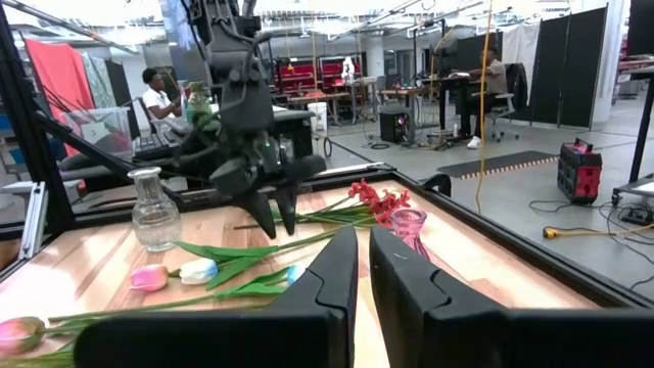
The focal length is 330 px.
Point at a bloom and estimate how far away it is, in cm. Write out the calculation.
Pixel: (198, 271)
Edge pixels: (180, 276), (216, 267)
Apparent size = sqrt((216 - 180)^2 + (276 - 267)^2) = 37 px
True size ≈ 5.0 cm
Depth = focal length * true size / apparent size = 330 * 5.0 / 37 = 44.6 cm
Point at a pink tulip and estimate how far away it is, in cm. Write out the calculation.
Pixel: (148, 277)
Edge pixels: (149, 265), (149, 290)
Apparent size = 290 - 265 = 25 px
True size ≈ 3.5 cm
Depth = focal length * true size / apparent size = 330 * 3.5 / 25 = 46.2 cm
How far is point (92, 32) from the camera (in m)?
4.52
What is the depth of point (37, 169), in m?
0.62
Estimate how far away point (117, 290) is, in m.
0.45
